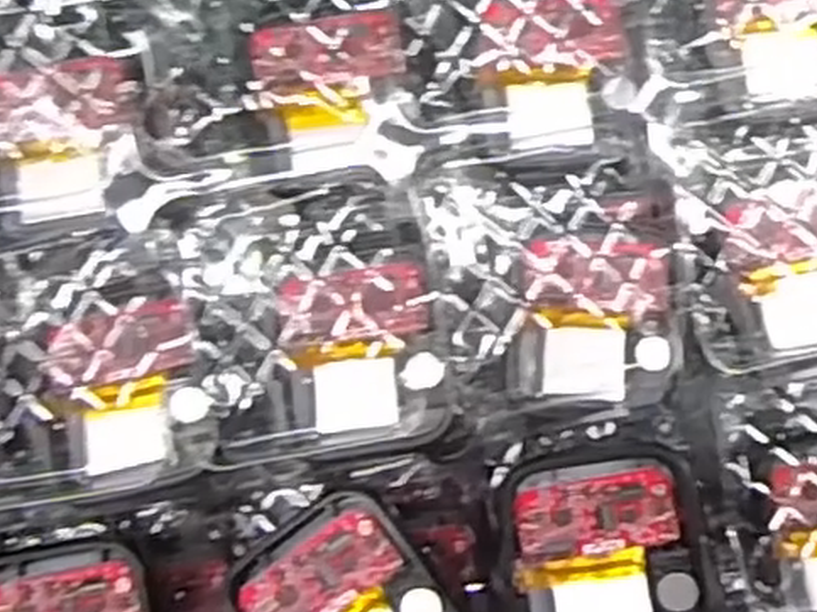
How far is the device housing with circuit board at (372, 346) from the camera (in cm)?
20.1
